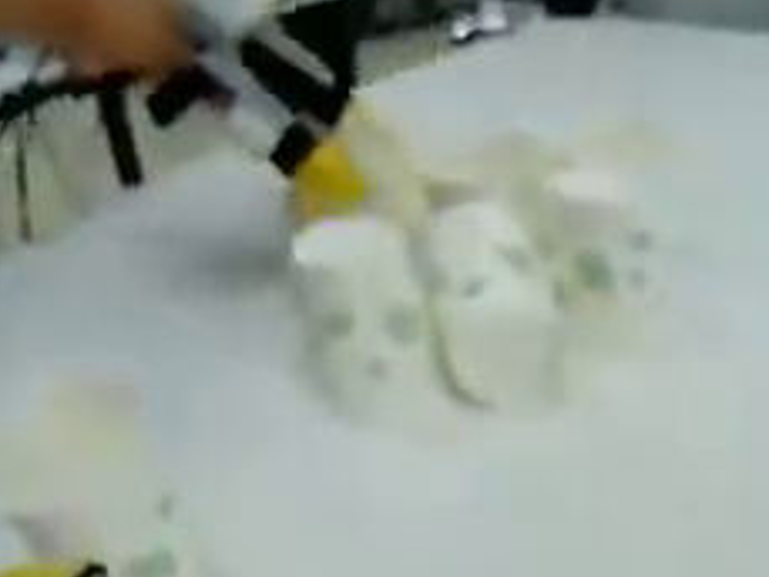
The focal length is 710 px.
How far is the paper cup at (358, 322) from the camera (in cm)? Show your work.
Actual size ≈ 5.5 cm
Edges: (308, 332), (427, 309)
Apparent size = sqrt((427 - 308)^2 + (332 - 309)^2) = 121 px
Distance from the camera = focal length * actual size / apparent size = 710 * 5.5 / 121 = 32.3 cm
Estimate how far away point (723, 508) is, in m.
0.258
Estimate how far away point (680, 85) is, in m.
0.801
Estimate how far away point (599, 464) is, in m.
0.290
